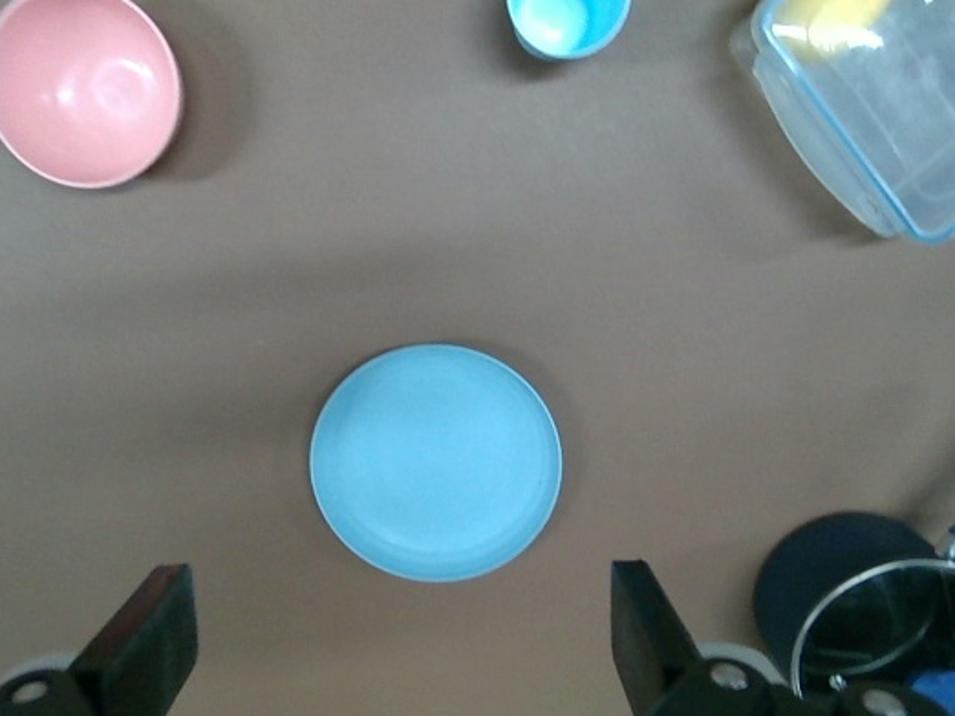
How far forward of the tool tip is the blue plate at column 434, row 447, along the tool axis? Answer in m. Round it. approx. 0.41 m
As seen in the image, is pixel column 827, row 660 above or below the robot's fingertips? below
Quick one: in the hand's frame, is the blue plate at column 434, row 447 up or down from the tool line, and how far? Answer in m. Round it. 0.10 m down
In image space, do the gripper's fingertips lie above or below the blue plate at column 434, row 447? below
